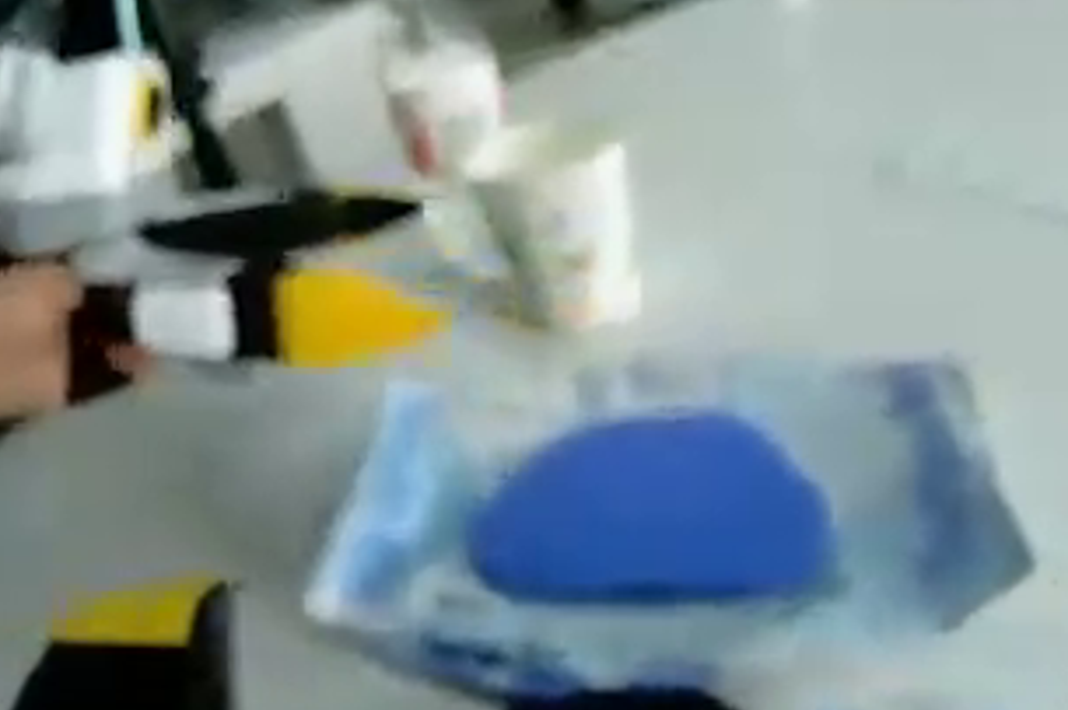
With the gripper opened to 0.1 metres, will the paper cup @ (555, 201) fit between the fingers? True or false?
true
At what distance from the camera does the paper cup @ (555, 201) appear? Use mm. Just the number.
295
